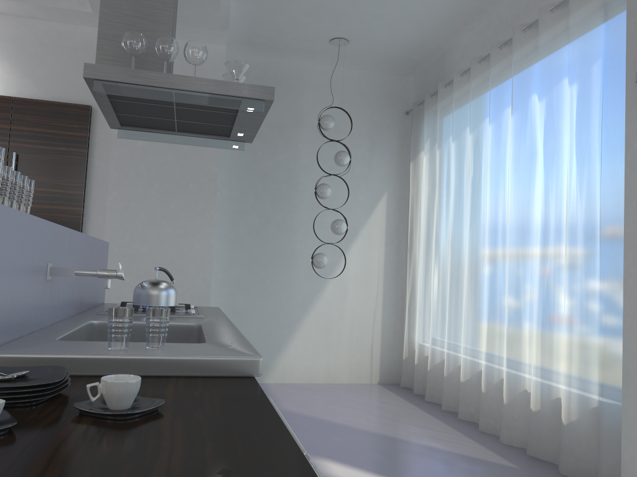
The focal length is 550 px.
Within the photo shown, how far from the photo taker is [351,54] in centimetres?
581

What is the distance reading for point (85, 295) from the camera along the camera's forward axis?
284 centimetres

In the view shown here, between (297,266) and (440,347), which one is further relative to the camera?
(297,266)

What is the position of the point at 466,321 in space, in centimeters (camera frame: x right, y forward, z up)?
(125, 465, -70)

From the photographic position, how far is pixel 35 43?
4.66 metres

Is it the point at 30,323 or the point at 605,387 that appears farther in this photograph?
the point at 605,387

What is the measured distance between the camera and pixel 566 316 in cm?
344

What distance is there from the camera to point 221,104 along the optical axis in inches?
109

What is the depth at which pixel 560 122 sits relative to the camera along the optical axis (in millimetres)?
3701

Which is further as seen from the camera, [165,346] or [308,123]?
[308,123]

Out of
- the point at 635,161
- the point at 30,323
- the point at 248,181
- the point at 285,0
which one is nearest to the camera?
the point at 30,323

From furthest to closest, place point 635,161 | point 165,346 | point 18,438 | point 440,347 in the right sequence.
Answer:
point 440,347
point 635,161
point 165,346
point 18,438

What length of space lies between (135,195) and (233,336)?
10.2ft

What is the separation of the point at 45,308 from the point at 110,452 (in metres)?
1.35

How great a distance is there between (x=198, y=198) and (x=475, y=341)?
2.68m

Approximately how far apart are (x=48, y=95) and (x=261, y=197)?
2222 mm

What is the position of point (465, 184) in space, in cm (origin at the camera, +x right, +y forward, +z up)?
(131, 492, 49)

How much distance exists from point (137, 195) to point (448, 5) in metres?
3.12

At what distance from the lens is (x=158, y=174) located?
483cm

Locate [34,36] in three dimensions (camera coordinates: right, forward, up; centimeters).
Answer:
(-240, 466, 170)

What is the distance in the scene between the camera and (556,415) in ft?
11.7

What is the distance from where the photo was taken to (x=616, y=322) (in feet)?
10.0

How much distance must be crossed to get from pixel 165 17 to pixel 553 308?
2973mm
